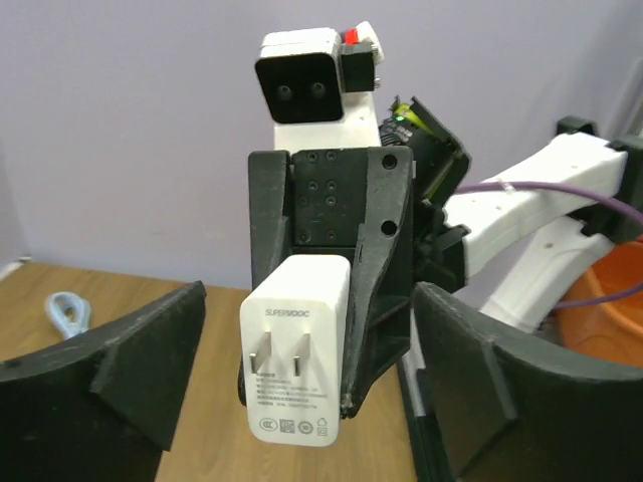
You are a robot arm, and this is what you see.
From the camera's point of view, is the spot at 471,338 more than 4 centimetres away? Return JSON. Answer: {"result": true}
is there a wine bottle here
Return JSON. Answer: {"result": false}
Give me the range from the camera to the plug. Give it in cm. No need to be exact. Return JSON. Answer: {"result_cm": 13}
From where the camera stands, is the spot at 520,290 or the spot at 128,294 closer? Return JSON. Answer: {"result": "spot at 520,290"}
